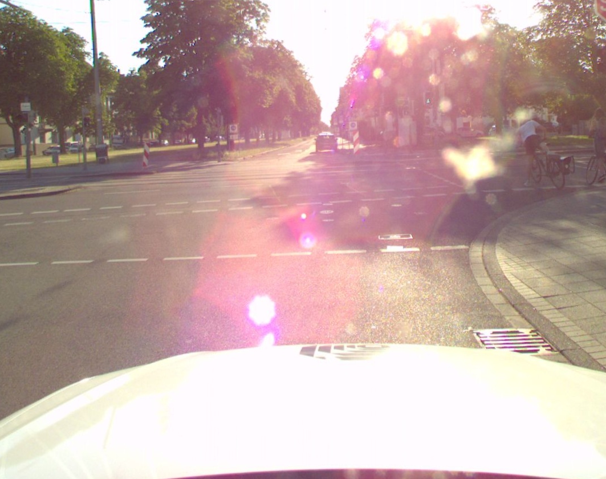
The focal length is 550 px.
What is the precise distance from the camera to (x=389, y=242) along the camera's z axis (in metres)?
7.67

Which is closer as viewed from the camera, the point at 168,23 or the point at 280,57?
the point at 168,23

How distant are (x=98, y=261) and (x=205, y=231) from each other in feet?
7.21

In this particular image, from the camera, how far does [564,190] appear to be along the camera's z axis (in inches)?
474

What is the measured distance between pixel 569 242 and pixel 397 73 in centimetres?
2962

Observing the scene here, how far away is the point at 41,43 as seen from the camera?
56.3m

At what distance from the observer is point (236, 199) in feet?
42.3

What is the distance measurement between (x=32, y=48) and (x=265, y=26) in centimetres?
2603

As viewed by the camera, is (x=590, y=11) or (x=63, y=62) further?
(x=63, y=62)

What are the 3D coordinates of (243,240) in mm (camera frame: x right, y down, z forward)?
(-847, -12, 8266)

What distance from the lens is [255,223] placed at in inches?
388

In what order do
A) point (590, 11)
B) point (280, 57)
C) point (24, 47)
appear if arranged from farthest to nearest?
1. point (24, 47)
2. point (280, 57)
3. point (590, 11)

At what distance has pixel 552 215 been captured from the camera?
8708 mm

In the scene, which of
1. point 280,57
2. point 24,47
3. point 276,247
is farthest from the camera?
point 24,47

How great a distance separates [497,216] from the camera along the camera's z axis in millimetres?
9386

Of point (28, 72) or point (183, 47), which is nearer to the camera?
point (183, 47)

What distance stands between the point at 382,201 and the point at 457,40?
24.1 metres

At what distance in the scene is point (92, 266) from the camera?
7.03 m

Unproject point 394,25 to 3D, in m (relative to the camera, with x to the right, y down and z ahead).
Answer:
(7.93, -18.09, 44.97)

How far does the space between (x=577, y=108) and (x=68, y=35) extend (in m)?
60.2

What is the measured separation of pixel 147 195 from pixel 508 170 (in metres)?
10.4

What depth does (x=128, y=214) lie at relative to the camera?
38.3 ft

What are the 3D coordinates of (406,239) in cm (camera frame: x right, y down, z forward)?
(147, -2, 783)
